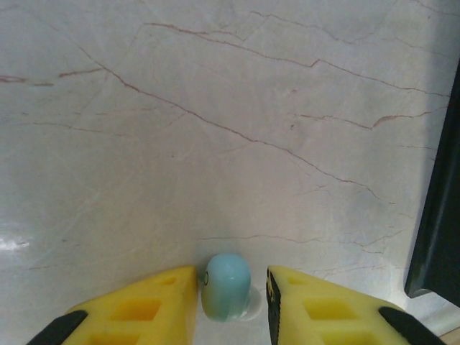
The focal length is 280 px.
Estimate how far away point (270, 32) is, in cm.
7.9
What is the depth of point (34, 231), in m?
0.07
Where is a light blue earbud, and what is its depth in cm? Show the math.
Location: (226, 298)
Endpoints: (226, 254), (226, 320)
Size in the image = 320 − 254 = 66 px
True size ≈ 2.0 cm
Depth = focal length × true size ÷ size in the image = 280 × 2.0 ÷ 66 = 8.5 cm
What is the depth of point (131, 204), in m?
0.08
